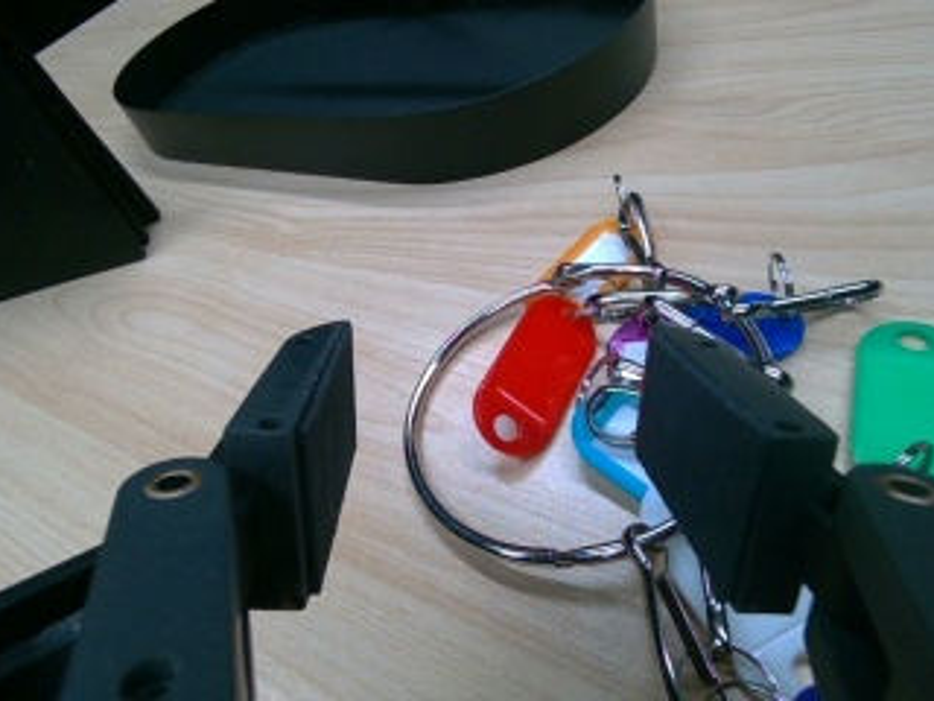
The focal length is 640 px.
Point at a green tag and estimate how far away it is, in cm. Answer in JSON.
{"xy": [917, 387], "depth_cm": 13.5}
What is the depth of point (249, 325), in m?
0.221
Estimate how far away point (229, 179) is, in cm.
29.6
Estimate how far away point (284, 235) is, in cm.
25.2
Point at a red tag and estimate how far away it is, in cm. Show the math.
Position in the image: (526, 392)
Edge pixels: (500, 355), (573, 397)
Size in the image = √((573 - 500)² + (397 - 355)²) = 84 px
Actual size ≈ 2.1 cm
Depth = focal length · actual size / size in the image = 640 · 2.1 / 84 = 16.0 cm
